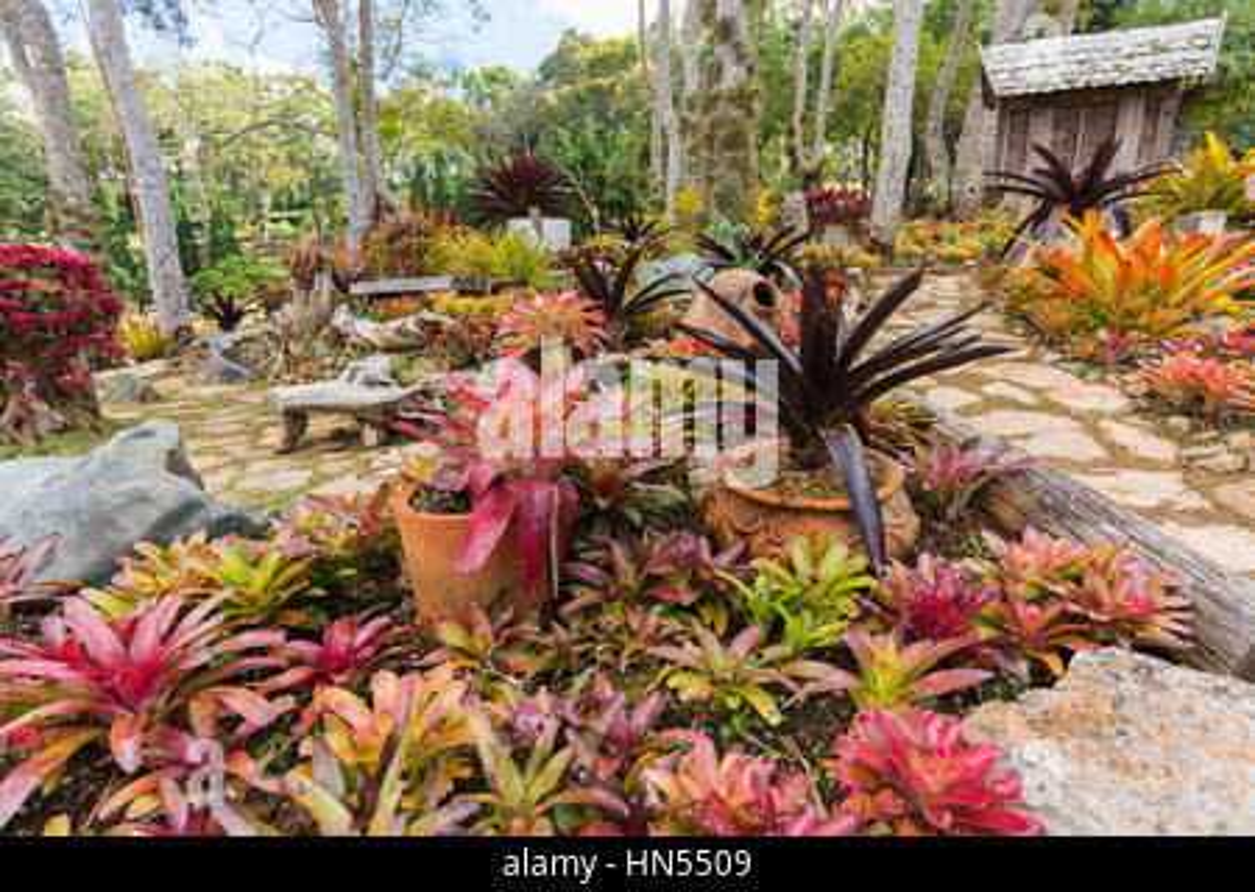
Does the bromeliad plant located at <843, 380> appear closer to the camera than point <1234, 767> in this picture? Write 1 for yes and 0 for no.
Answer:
0
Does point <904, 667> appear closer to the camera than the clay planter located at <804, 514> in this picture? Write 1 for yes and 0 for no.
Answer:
1
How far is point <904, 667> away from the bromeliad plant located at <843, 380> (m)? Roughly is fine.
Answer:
about 0.65 m
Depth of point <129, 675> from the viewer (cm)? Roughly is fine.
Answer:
about 135 cm
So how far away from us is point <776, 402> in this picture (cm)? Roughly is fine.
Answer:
about 176 cm
